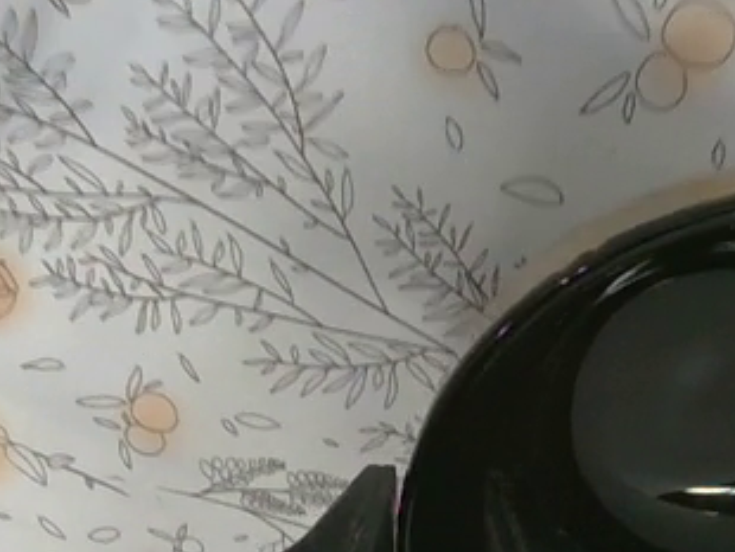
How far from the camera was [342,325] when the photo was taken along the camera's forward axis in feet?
0.616

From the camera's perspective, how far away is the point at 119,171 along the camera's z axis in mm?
179

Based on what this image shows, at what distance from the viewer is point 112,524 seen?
214 millimetres

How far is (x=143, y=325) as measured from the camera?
0.631 feet

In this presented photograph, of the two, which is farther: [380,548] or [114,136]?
[114,136]

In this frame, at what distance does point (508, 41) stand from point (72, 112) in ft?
0.259

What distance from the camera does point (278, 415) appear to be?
0.649 feet

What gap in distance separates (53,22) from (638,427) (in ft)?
0.421

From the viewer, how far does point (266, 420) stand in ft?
0.651

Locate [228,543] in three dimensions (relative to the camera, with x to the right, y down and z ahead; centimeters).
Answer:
(-3.2, 6.2, 21.3)

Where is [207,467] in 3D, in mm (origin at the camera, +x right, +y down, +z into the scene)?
(-35, 42, 205)

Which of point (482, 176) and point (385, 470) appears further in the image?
point (482, 176)

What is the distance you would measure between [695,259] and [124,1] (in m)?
0.107

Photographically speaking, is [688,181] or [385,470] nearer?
[385,470]

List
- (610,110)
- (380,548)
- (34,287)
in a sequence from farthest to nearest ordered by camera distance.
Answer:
(34,287), (610,110), (380,548)

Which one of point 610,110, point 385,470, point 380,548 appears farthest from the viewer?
point 610,110

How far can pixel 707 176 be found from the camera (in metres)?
0.168

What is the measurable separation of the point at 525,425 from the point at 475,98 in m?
0.059

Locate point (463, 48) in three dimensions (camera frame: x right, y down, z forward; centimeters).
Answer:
(1.7, -3.9, 16.4)

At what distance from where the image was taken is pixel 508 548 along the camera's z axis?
0.332ft

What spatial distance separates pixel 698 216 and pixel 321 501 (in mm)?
120

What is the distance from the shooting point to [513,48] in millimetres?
163

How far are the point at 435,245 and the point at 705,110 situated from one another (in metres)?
0.055
